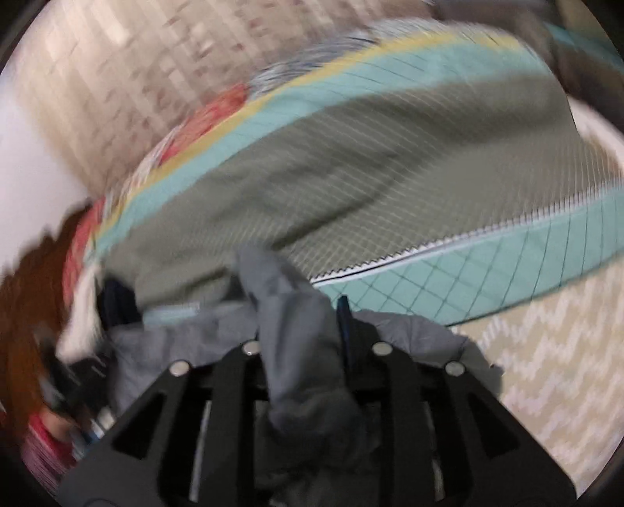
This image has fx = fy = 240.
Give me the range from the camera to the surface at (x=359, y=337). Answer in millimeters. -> roughly 91 mm
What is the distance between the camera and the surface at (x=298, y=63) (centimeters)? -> roughly 40.1 cm
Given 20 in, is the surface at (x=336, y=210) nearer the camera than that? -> yes
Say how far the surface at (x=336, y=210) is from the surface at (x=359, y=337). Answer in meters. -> roughly 0.258 m
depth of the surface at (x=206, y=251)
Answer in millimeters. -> roughly 394 mm
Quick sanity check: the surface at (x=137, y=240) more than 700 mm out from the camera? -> no
